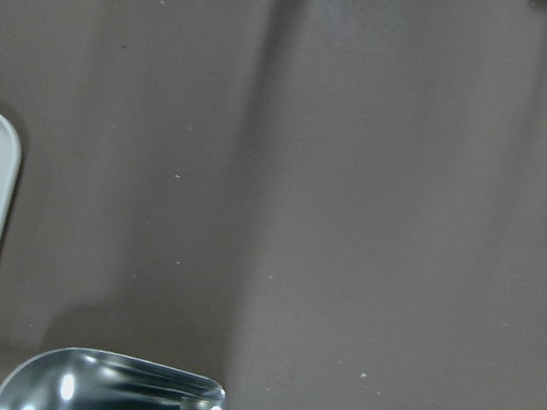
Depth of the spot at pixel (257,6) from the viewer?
about 307 mm
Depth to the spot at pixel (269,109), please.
about 309 mm
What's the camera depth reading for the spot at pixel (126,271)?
about 310 mm
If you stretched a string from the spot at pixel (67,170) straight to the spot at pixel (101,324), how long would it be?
about 112 mm
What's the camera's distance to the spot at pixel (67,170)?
about 308 mm
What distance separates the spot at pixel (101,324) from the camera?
about 310 mm
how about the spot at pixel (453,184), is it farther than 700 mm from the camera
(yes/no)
no
